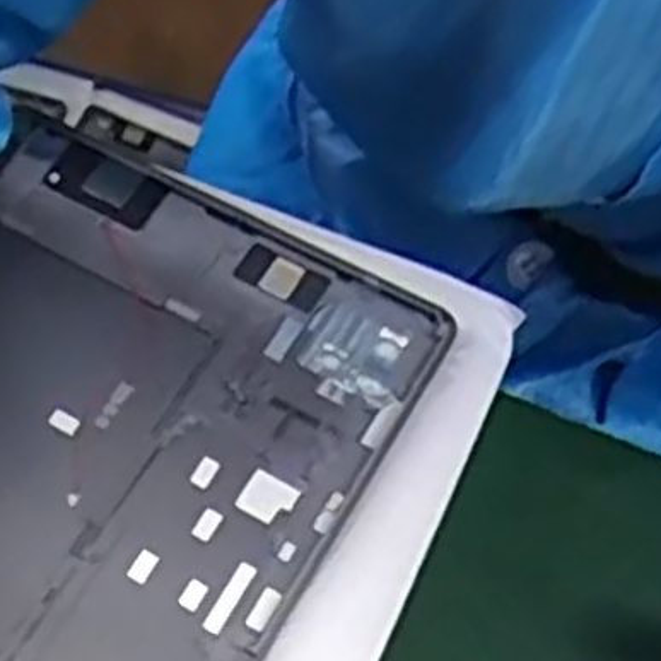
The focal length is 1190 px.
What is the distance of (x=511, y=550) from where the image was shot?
35.2 centimetres

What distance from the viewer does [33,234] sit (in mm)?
381

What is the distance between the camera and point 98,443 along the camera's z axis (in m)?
0.349

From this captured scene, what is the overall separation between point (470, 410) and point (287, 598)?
0.085 metres

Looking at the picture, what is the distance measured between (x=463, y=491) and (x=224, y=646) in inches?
3.38

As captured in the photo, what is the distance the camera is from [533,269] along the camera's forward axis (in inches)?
19.34

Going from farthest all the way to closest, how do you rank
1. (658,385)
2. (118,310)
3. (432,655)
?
(658,385) → (118,310) → (432,655)

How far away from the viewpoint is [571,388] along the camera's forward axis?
19.75 inches

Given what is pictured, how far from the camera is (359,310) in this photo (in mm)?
380

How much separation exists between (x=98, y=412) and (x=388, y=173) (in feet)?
0.536

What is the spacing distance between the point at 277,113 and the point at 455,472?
225 mm

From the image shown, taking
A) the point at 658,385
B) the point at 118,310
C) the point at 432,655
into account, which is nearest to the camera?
the point at 432,655

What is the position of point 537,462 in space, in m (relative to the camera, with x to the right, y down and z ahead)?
(0.061, 0.040, 0.369)

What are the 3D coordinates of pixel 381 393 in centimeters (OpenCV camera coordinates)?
(1.5, 2.0, 36.8)

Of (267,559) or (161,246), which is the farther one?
(161,246)

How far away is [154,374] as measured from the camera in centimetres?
36.2

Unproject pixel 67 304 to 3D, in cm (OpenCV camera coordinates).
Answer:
(-8.2, -0.8, 37.2)

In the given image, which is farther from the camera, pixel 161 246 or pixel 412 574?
pixel 161 246

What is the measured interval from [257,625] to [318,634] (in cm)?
1.7

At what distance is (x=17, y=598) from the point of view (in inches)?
12.58

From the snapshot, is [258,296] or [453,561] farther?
[258,296]

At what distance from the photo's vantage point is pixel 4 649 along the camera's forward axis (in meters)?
0.311

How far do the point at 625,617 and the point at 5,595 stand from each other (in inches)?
6.95
